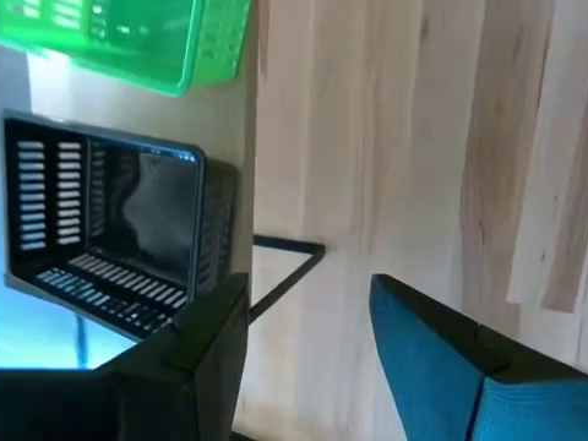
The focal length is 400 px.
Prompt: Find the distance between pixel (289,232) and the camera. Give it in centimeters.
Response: 38.8cm

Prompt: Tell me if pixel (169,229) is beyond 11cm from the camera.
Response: yes

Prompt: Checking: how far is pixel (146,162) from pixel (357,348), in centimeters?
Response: 25.4cm

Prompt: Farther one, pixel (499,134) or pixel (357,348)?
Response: pixel (357,348)

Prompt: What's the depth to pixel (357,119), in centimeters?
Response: 34.3cm

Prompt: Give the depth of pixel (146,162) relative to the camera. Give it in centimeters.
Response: 26.4cm

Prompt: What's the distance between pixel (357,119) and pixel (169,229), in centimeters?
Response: 18.4cm

